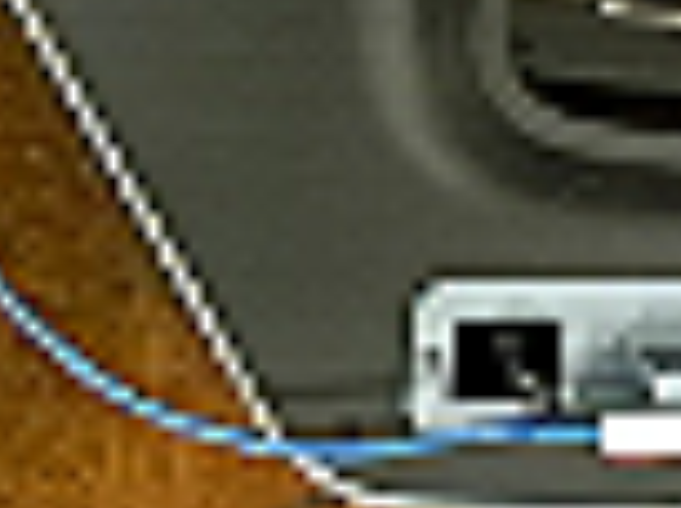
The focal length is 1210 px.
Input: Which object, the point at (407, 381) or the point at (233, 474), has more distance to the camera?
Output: point at (233, 474)
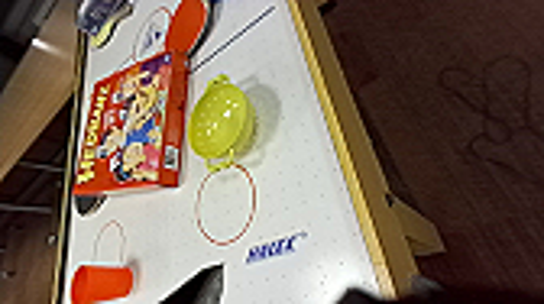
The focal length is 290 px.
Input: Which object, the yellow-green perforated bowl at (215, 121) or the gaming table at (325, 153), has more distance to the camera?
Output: yellow-green perforated bowl
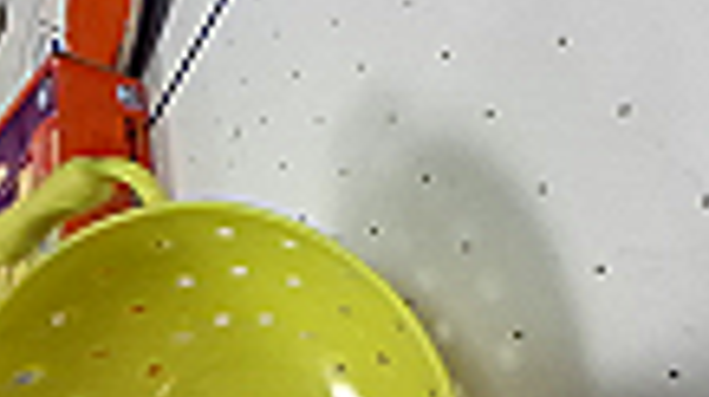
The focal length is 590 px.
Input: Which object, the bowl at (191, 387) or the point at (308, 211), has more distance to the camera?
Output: point at (308, 211)
